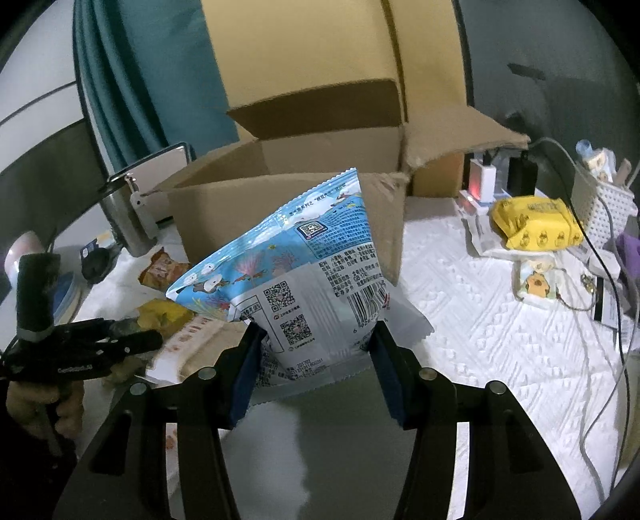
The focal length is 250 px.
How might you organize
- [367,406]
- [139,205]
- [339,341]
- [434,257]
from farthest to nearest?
[139,205] → [434,257] → [367,406] → [339,341]

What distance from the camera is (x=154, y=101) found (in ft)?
1.258

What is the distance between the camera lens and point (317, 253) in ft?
0.338

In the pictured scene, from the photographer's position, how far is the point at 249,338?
0.317ft

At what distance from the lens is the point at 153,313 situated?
202 mm

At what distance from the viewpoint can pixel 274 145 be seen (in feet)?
1.363

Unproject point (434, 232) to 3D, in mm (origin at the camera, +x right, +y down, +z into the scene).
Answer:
(161, -39, 308)

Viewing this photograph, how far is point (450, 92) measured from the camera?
24.6 cm

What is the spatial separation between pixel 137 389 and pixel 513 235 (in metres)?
0.324

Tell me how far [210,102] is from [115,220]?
12.58 inches

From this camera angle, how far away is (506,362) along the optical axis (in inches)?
5.86

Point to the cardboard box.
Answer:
[280,200]

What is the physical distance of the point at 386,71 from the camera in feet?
0.915

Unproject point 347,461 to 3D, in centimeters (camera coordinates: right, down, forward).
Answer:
(2.1, 13.8, 12.6)

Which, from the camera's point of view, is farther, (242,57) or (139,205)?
(139,205)

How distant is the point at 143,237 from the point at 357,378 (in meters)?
0.455

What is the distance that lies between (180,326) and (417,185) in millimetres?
406
